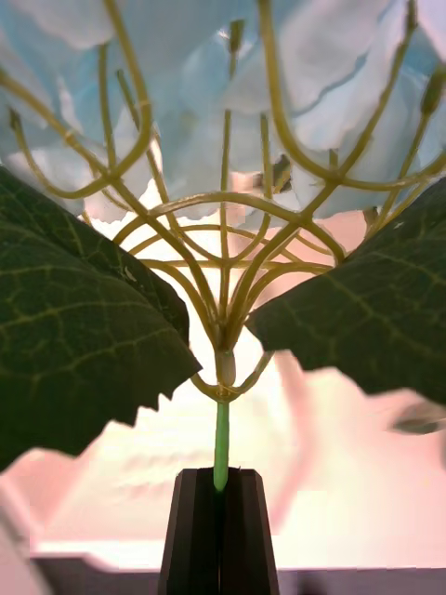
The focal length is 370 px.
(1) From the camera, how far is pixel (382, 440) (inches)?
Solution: 13.8 in
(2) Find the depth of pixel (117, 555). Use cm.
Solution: 51.5 cm
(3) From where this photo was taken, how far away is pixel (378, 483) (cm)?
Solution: 36.9 cm
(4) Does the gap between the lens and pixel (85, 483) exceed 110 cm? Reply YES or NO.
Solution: NO
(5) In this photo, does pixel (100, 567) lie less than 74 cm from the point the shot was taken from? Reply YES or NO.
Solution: YES
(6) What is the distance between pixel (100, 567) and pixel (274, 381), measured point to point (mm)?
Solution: 436 mm
